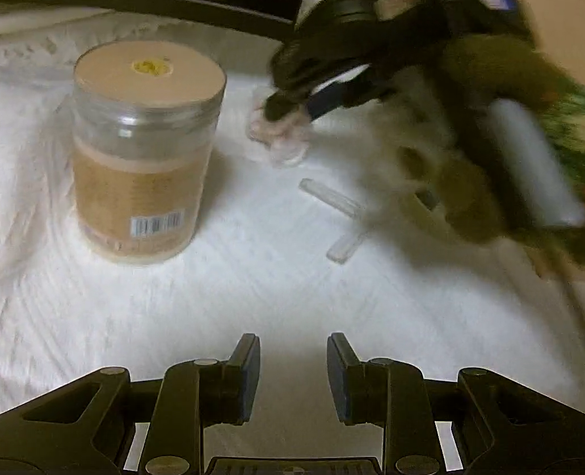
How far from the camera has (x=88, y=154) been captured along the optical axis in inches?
6.97

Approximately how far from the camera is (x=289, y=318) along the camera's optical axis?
0.765 feet

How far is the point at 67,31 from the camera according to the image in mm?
296

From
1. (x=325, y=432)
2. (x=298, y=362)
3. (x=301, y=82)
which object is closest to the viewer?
(x=325, y=432)

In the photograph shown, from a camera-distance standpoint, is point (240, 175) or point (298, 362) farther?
point (240, 175)

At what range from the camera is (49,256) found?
20.7 cm

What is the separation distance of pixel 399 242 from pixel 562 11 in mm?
394

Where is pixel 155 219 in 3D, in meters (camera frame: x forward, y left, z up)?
(0.207, 0.069, 0.009)

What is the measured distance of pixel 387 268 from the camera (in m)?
0.284

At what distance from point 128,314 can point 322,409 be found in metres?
0.109

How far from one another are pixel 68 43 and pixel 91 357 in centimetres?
26.9

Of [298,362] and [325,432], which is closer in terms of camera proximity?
[325,432]

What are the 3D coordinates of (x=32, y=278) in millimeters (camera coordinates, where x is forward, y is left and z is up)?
(194, 137, -21)

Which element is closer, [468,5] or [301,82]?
[468,5]

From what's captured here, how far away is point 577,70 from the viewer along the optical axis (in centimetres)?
45.4

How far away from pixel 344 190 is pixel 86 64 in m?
0.215

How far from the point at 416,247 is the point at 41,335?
0.835 ft

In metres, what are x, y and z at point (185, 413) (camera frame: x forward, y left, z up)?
(0.077, 0.021, -0.034)

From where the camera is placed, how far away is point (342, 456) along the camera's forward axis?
18.5 cm

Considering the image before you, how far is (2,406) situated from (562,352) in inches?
14.44

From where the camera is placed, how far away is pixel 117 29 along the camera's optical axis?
0.310 meters

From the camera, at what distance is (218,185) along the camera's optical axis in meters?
0.291

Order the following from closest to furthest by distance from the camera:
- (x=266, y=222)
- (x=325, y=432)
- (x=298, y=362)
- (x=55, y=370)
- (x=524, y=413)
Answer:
(x=524, y=413) → (x=55, y=370) → (x=325, y=432) → (x=298, y=362) → (x=266, y=222)
